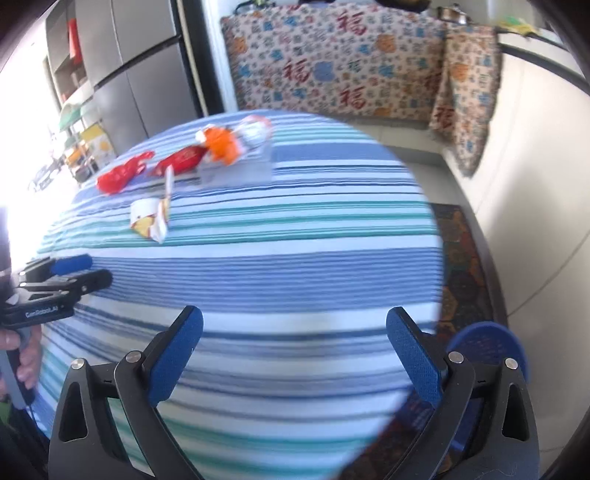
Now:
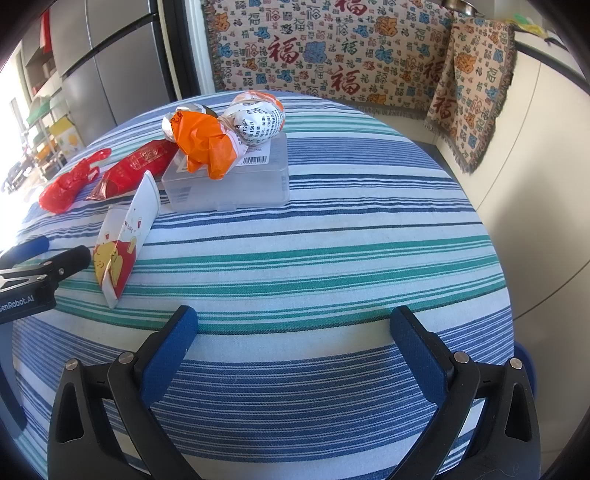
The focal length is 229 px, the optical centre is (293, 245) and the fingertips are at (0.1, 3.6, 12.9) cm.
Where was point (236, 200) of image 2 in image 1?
[243, 181]
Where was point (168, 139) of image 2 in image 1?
[199, 145]
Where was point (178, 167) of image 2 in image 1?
[207, 162]
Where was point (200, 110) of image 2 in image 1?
[222, 126]
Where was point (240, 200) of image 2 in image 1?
[245, 181]
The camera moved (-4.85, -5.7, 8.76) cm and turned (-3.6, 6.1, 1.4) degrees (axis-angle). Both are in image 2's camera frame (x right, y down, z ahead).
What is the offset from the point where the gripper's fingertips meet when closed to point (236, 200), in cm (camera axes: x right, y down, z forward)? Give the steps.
Same point in image 1: (243, 181)
Lens distortion: too large to triangulate
Depth by eye ≈ 14.5 cm
Right of the camera ≈ -3.7 cm
Down from the camera ≈ -3.0 cm
Offset = (right, down, depth) - fingertips = (-3.7, -3.0, 14.5) - (0.1, 3.6, 12.9) = (-3.8, -6.6, 1.6) cm
Would the fingertips close on that exact spot? no
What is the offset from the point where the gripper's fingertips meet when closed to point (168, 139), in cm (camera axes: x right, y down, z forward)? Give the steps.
Same point in image 1: (199, 145)
Lens distortion: large, but it has little effect on this depth
Without the rotation = (199, 145) rotated by (3.6, -6.1, -1.4) degrees = (163, 124)
Parallax in y = 124 - 139 = -15 px
Pixels from centre = 124 - 245 = -121 px
Depth = (focal length × move down - pixels from centre × move ahead) / parallax = (229 × (-5.7) - (-121) × 8.76) / (-15) = (-1305.3 - (-1059.96)) / (-15) = -245.34 / (-15) = 16.4 cm
Right of the camera ≈ -11.0 cm
Down from the camera ≈ -9.4 cm
Offset = (right, down, depth) - fingertips = (-11.0, -9.4, 16.4) - (0.1, 3.6, 12.9) = (-11.1, -13.0, 3.5) cm
Would the fingertips close on that exact spot? no
